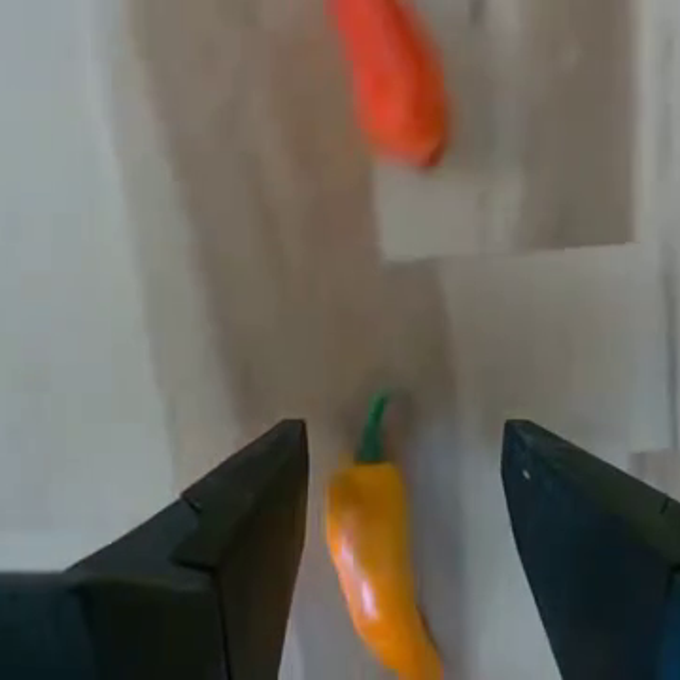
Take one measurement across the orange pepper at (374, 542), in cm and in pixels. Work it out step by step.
Physical size ≈ 1.5 cm
Edge pixels: (328, 551), (408, 536)
Apparent size = √((408 - 328)² + (551 - 536)²) = 81 px
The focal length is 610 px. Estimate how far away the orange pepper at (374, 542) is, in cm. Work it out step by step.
Depth = focal length · physical size / apparent size = 610 · 1.5 / 81 = 11.3 cm
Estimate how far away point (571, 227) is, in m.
0.11
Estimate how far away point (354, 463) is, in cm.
11.8
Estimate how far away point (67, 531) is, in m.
0.12
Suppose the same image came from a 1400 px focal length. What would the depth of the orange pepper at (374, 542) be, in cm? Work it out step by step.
Depth = focal length · physical size / apparent size = 1400 · 1.5 / 81 = 25.9 cm
